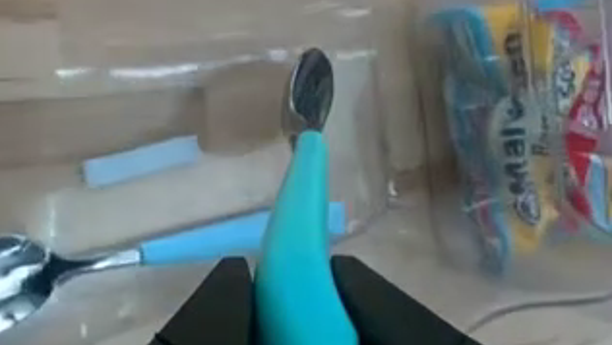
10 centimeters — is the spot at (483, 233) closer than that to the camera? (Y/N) N.
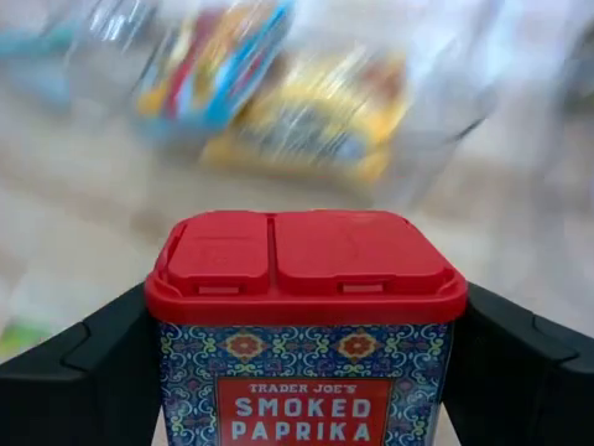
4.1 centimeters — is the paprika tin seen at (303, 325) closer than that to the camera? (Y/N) N.
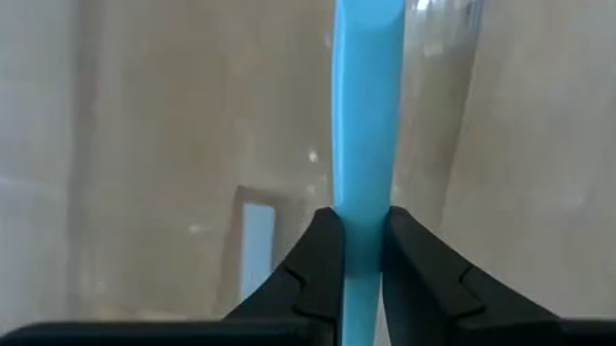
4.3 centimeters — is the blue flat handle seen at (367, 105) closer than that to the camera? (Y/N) N.
